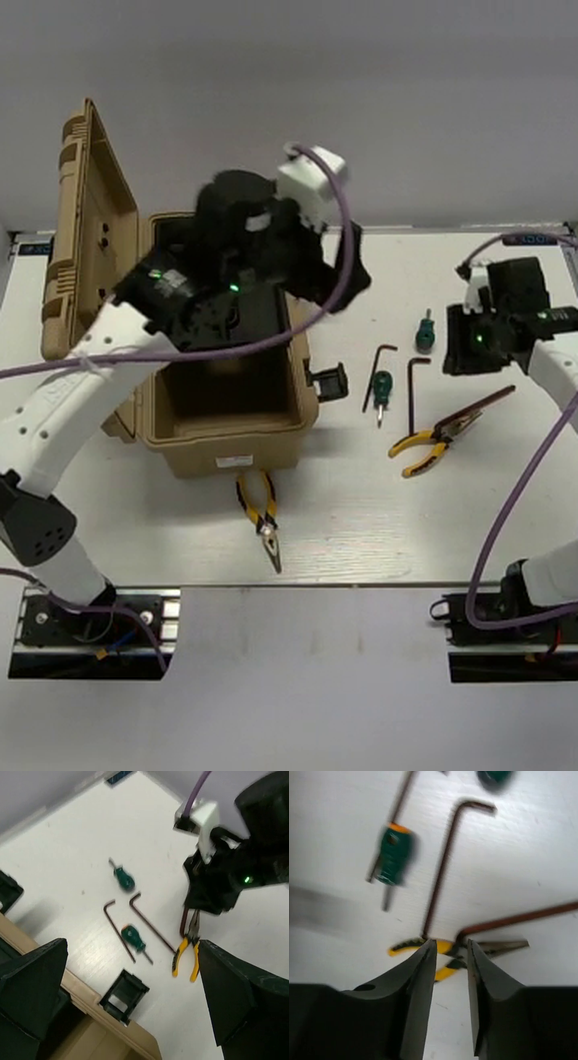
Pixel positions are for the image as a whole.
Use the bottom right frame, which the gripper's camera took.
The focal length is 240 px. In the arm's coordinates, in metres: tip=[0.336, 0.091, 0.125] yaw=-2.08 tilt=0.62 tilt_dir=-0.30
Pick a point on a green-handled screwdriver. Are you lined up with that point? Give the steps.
Green-handled screwdriver: at (393, 858)
Where the gripper would land, going straight down: (472, 904)
Offset right in the picture ~ -0.077 m
Offset up in the picture ~ 0.050 m
Picture right, in the arm's axes = (cos(yaw), sin(yaw)) = (cos(-2.08), sin(-2.08)) = (-0.487, -0.873)
Picture up, in the arm's axes = (-sin(yaw), cos(yaw)) = (0.873, -0.487)
Move = offset right * picture right + offset up * picture up = -0.077 * (-0.487, -0.873) + 0.050 * (0.873, -0.487) = (0.081, 0.043) m
New position = tip + move = (0.336, 0.091) + (0.081, 0.043) = (0.417, 0.134) m
Length of the move = sqrt(0.081**2 + 0.043**2) = 0.092 m
Lined up (within 0.02 m)? 0.092 >= 0.02, so no
